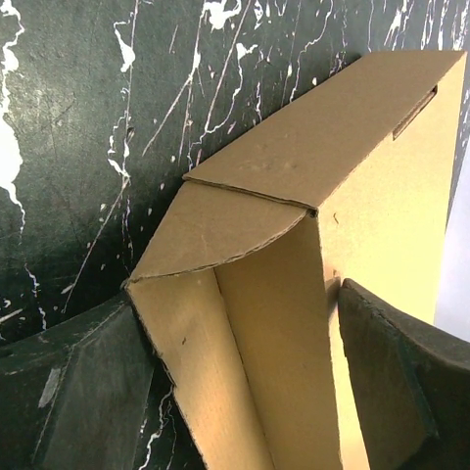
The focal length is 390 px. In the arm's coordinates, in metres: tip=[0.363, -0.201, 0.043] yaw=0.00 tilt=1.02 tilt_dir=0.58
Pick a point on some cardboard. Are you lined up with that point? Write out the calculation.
Cardboard: at (331, 193)
Going straight down, the gripper lands at: (248, 286)
Offset right in the image ~ 0.004 m
Offset up in the image ~ 0.041 m
Image right, in the arm's axes = (cos(yaw), sin(yaw)) = (cos(0.00), sin(0.00)) = (1.000, 0.000)
Image up, in the arm's axes = (-sin(yaw), cos(yaw)) = (0.000, 1.000)
Move = offset right * image right + offset up * image up = 0.004 * (1.000, 0.000) + 0.041 * (0.000, 1.000) = (0.004, 0.041) m
Goal = tip + move = (0.363, -0.201) + (0.004, 0.041) = (0.367, -0.160) m
Distance to move = sqrt(0.004**2 + 0.041**2) = 0.041 m
Lined up (within 0.02 m)? 0.041 >= 0.02, so no
